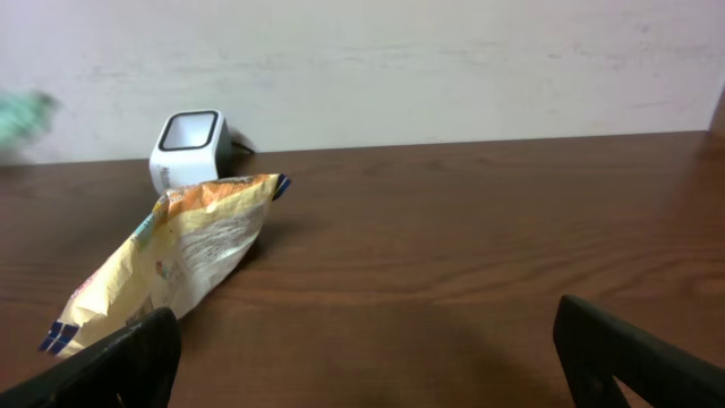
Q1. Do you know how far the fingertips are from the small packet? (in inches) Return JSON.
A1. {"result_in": 10.0}

